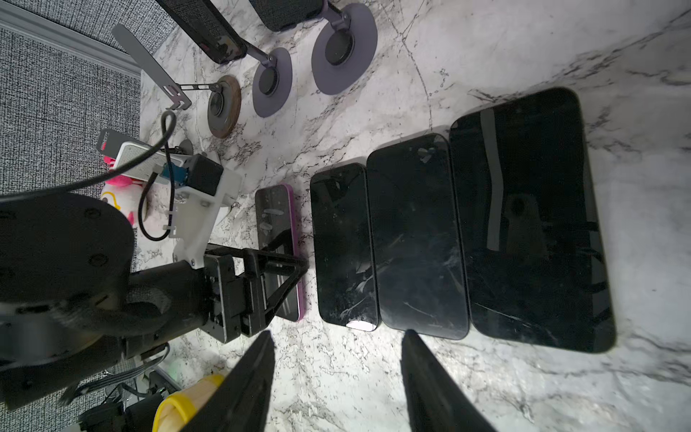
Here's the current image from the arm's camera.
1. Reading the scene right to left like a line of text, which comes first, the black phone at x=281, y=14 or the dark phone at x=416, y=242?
The dark phone
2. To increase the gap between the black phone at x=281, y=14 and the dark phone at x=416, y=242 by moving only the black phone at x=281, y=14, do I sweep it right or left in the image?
Left
